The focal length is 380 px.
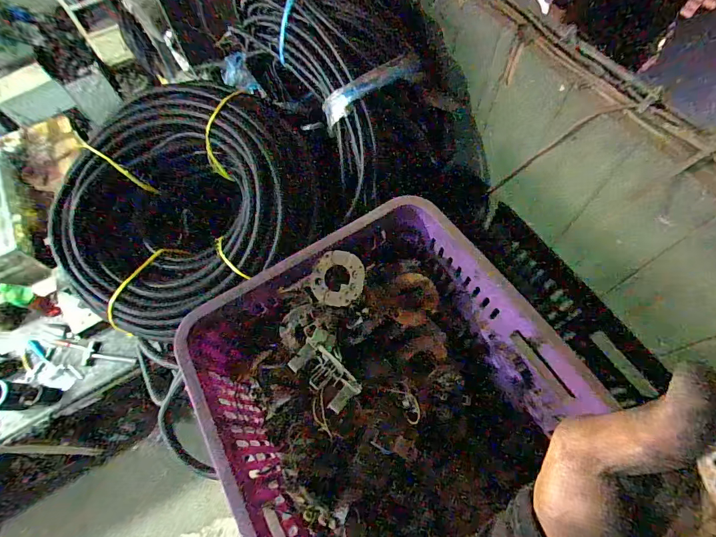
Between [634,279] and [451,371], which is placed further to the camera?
[451,371]

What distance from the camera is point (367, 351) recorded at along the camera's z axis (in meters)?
0.513

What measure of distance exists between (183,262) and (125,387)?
6.673 feet

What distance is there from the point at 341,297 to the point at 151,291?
13.36 inches

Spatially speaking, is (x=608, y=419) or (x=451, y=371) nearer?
(x=608, y=419)

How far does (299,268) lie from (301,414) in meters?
0.185

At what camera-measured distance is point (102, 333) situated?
1.926 metres

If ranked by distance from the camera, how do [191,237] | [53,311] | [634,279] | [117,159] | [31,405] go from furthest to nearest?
[53,311] > [31,405] > [191,237] > [117,159] > [634,279]

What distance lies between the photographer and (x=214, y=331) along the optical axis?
49.1 cm

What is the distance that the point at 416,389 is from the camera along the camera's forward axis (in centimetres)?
53.0

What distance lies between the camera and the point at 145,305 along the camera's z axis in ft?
2.012

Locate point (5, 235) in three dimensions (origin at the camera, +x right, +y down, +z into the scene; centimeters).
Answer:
(-169.0, -15.9, 182.4)

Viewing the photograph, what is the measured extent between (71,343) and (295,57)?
2.019 meters

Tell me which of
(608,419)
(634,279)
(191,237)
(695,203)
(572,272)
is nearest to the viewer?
(608,419)

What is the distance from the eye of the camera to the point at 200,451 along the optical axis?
805 millimetres

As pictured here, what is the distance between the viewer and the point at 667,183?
34.4cm

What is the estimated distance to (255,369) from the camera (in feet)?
1.807

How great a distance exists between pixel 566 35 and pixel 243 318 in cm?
50.3

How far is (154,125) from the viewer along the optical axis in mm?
639

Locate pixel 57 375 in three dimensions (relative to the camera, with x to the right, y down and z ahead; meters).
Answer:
(-1.500, 0.537, 1.908)

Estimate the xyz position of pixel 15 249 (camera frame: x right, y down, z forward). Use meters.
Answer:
(-1.721, -0.093, 1.915)

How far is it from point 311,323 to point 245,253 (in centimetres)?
14.3

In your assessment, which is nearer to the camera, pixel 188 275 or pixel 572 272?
pixel 572 272
